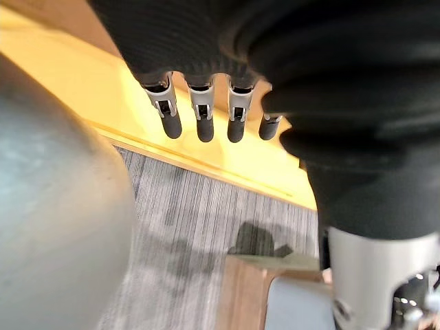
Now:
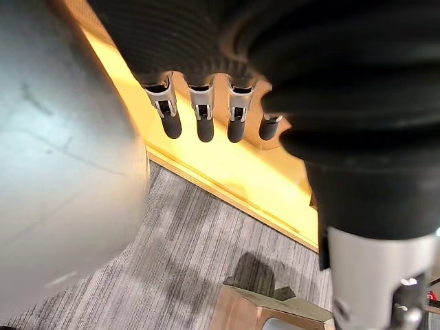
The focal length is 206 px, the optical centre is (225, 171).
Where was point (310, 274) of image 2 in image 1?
[304, 230]
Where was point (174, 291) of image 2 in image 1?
[182, 271]
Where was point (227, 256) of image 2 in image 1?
[227, 229]
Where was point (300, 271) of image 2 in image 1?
[295, 229]
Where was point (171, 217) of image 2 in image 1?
[167, 203]
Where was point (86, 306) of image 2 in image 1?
hidden
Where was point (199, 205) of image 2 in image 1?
[192, 187]
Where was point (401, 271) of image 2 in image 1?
moved
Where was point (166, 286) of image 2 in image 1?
[174, 268]
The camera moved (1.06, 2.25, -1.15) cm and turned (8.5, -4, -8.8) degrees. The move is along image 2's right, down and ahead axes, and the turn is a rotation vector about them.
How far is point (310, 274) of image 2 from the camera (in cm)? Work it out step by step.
Match in image 1: (304, 230)
Lens distortion: small
With the camera's turn undone = (304, 230) rotated by (-8.5, 4, 8.8) degrees = (313, 281)
Disparity in y = 281 - 274 = 7 px, too small to triangulate
Estimated depth: about 90.2 cm
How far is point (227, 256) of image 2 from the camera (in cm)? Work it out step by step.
Match in image 1: (227, 229)
Lens distortion: small
With the camera's turn undone = (227, 229) rotated by (-8.5, 4, 8.8) degrees = (230, 264)
Disparity in y = 264 - 256 = 8 px, too small to triangulate
Estimated depth: about 68.1 cm
